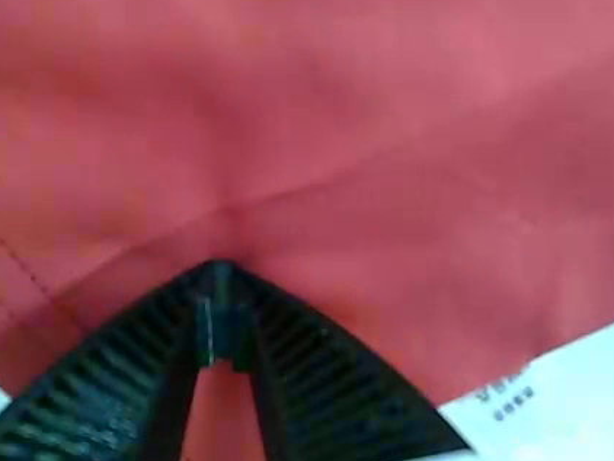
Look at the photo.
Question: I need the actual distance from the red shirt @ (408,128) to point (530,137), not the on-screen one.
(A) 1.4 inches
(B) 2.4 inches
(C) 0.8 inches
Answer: C

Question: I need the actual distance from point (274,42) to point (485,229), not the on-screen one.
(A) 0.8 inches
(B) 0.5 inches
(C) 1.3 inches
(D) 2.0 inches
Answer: D

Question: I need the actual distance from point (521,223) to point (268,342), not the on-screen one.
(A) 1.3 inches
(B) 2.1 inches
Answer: B

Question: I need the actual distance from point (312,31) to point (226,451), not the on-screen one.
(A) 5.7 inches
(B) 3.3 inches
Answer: B

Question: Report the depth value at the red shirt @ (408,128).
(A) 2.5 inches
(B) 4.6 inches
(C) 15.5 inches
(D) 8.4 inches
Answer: B

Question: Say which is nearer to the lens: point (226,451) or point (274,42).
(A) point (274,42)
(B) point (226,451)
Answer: A

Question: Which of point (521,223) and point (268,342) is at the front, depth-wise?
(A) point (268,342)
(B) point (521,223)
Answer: A

